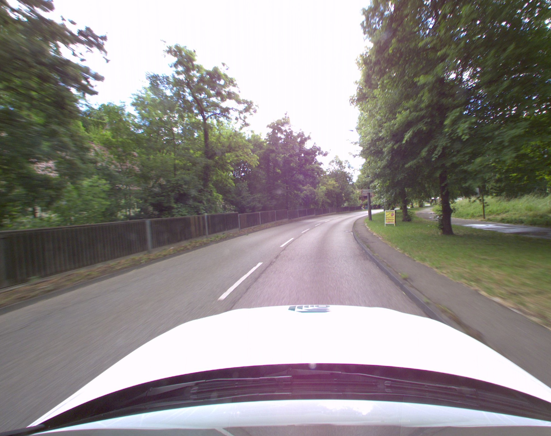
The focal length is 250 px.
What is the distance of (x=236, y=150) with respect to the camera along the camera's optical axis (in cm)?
1435

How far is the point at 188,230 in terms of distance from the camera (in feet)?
36.8

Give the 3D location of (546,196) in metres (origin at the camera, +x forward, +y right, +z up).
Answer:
(21.20, 25.70, 1.99)

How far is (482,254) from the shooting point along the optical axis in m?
6.09

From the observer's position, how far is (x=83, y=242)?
6666 millimetres

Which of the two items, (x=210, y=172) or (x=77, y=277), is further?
(x=210, y=172)

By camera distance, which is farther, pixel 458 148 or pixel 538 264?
pixel 458 148

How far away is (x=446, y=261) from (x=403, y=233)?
5.57 meters

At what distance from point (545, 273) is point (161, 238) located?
10.3m

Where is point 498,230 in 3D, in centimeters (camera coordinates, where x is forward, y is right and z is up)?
(1220, 1182, -67)

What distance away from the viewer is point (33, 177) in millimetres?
7686

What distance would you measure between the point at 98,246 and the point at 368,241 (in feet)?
29.4

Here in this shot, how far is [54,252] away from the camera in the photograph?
6.03 meters

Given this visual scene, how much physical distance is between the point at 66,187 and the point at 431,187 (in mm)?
14175

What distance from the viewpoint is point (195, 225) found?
11841mm

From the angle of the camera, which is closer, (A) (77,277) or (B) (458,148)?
(A) (77,277)

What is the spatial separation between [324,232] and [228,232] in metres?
5.92

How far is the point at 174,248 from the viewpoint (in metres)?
10.0

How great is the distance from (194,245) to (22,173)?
5399 millimetres

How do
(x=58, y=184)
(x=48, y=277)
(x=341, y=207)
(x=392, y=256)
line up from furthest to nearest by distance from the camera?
(x=341, y=207)
(x=58, y=184)
(x=392, y=256)
(x=48, y=277)

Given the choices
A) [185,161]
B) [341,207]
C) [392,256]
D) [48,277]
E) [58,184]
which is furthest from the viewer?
[341,207]

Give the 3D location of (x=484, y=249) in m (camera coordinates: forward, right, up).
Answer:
(6.40, 5.76, -0.87)

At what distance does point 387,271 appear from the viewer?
5.64m
